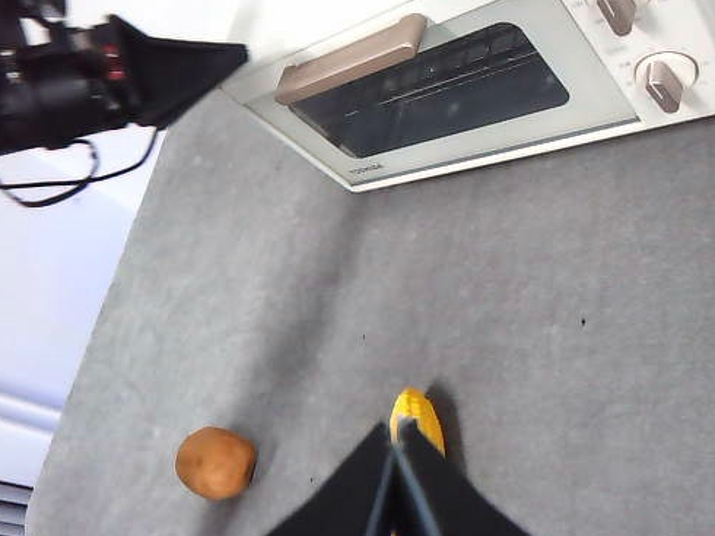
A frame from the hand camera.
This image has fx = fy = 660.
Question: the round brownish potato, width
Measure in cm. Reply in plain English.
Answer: That'd be about 7.0 cm.

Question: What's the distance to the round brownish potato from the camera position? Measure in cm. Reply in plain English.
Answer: The depth is 59.8 cm.

